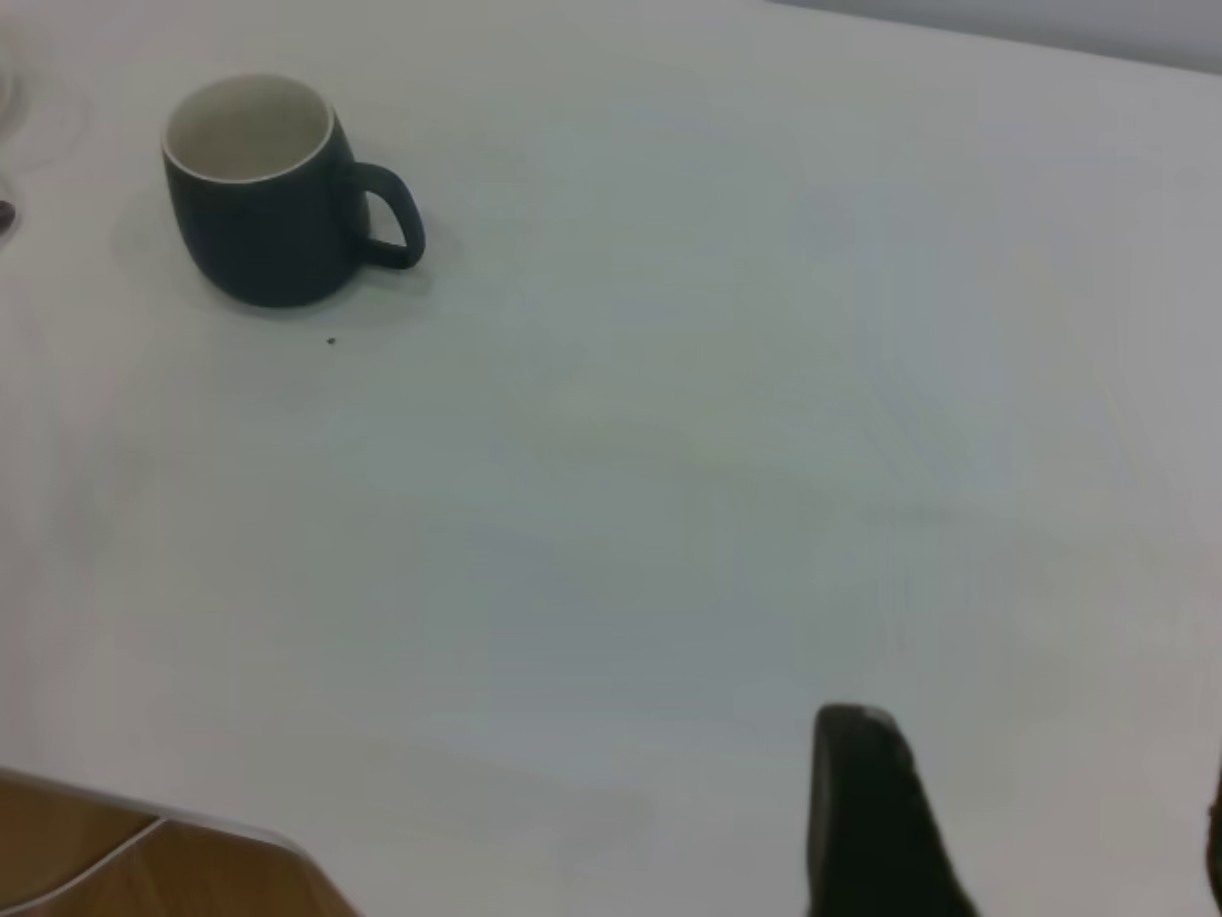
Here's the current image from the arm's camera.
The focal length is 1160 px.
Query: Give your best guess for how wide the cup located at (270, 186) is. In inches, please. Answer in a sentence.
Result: For the cup located at (270, 186), the width is 3.6 inches.
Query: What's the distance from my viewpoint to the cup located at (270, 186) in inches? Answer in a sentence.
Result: The distance from the camera to the cup located at (270, 186) is 20.7 inches.
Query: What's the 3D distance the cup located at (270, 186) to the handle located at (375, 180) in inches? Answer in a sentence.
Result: The distance of the cup located at (270, 186) from the handle located at (375, 180) is about 2.2 inches.
